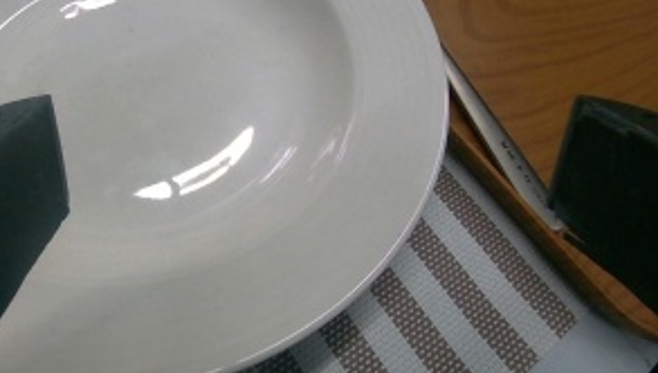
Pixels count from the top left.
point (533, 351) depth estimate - 17.3 centimeters
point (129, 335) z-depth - 11.9 centimeters
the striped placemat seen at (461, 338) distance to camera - 16.9 centimeters
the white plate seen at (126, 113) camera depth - 16.8 centimeters
